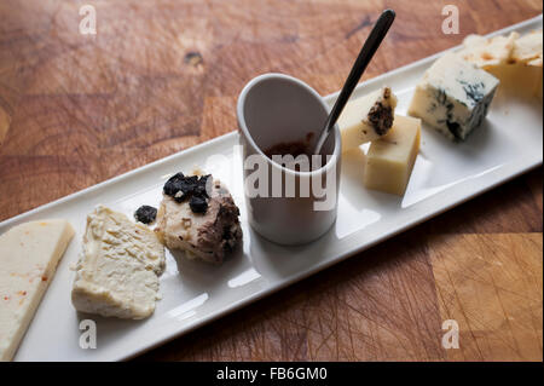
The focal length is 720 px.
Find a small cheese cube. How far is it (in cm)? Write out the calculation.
Pixel: (453, 96)
Edge pixels: (423, 120), (485, 71)
Span in pixels = sqrt((485 - 423)^2 + (120 - 71)^2) = 79 px
Physical span: about 4.4 cm
Depth = focal length * physical span / span in pixels = 720 * 4.4 / 79 = 40.1 cm
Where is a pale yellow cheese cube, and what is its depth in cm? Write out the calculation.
Pixel: (393, 156)
Edge pixels: (378, 189), (411, 117)
Span in pixels = sqrt((411 - 378)^2 + (189 - 117)^2) = 79 px
Physical span: about 4.2 cm
Depth = focal length * physical span / span in pixels = 720 * 4.2 / 79 = 38.3 cm
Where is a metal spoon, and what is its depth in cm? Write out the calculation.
Pixel: (357, 73)
Edge pixels: (313, 153), (391, 10)
Span in pixels = sqrt((391 - 313)^2 + (153 - 10)^2) = 163 px
Physical span: about 7.1 cm
Depth = focal length * physical span / span in pixels = 720 * 7.1 / 163 = 31.4 cm
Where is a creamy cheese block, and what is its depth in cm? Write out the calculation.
Pixel: (117, 268)
Edge pixels: (116, 212), (120, 317)
Span in pixels = sqrt((120 - 116)^2 + (317 - 212)^2) = 105 px
Physical span: about 5.0 cm
Depth = focal length * physical span / span in pixels = 720 * 5.0 / 105 = 34.3 cm
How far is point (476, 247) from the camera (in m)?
0.39
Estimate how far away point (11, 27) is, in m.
0.48
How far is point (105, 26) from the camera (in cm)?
48.9
